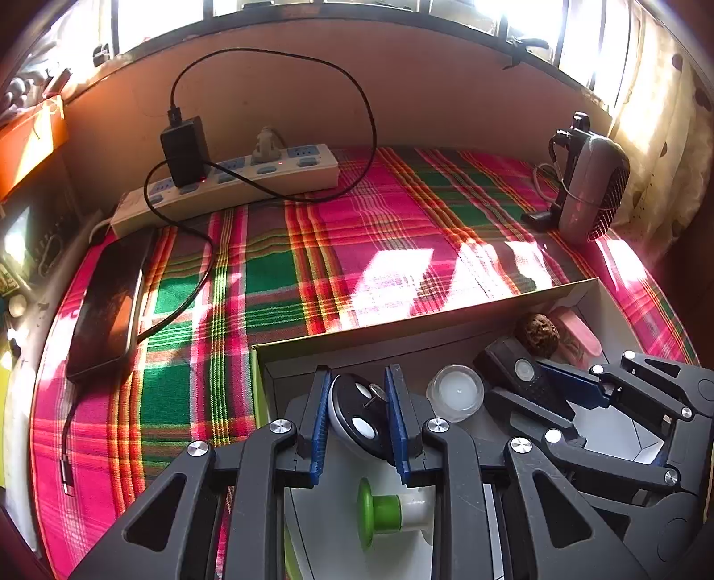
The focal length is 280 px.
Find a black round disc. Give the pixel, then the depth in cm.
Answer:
(357,412), 10.2 cm

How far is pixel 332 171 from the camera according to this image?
0.25 m

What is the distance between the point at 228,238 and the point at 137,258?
0.09 metres

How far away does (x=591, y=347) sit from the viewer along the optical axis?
0.13 m

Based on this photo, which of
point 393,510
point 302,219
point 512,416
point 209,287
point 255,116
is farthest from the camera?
point 255,116

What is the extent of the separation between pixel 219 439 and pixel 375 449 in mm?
80

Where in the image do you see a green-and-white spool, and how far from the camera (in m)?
[392,512], 0.079 m

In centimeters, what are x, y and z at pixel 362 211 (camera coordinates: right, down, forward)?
(0.5, -8.2, 23.8)

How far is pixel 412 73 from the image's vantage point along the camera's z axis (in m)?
0.27

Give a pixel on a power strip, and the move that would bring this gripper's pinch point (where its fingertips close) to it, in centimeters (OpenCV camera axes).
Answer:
(232, 187), offset (-11.7, -14.4, 9.4)

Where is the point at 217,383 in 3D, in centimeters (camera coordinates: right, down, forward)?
(-7.6, 4.4, 13.3)

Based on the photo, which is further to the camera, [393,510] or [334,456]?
[334,456]

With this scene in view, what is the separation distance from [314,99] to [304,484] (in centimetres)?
38.2

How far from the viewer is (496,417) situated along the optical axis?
0.12 meters

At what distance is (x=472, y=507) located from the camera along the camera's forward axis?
4.6 cm

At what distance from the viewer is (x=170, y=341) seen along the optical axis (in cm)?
14.6

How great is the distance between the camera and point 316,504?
98 mm

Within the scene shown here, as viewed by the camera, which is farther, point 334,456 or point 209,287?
point 209,287

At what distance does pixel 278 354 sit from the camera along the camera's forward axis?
4.59 inches

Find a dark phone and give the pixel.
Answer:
[108,303]
